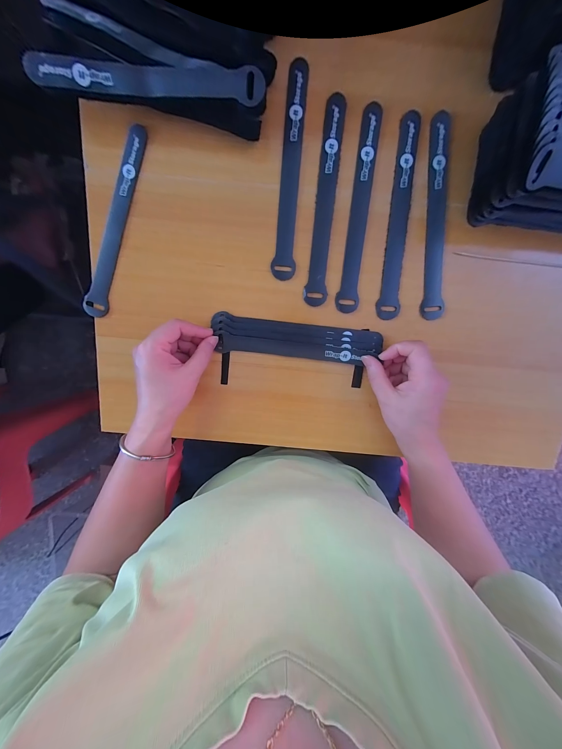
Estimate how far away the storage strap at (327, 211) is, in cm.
27.0
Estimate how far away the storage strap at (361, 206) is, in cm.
27.2
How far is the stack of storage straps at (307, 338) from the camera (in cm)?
29.3
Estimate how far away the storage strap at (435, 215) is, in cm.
27.5
